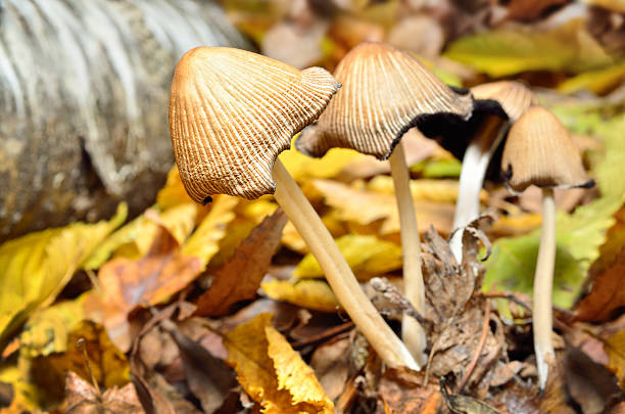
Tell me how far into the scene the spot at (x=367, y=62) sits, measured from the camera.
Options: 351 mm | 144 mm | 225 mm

225 mm

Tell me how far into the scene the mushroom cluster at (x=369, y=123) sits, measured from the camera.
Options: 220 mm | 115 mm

220 mm

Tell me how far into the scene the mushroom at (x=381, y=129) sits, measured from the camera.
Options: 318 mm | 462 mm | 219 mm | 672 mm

219 mm

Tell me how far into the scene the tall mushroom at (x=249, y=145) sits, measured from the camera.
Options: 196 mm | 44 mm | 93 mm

196 mm

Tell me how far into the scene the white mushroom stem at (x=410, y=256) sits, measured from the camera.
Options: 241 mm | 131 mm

241 mm

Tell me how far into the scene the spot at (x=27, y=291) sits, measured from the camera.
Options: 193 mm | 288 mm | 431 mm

288 mm

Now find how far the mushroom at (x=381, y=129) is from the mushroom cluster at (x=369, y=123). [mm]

4 mm

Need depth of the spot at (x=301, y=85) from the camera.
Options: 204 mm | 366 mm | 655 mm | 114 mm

204 mm

